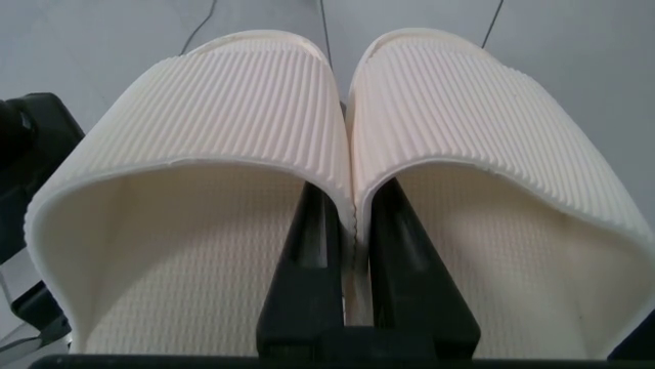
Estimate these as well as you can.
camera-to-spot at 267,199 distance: 5.6 inches
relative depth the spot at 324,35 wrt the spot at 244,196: 18.5 inches
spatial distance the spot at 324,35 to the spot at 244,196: 21.4 inches
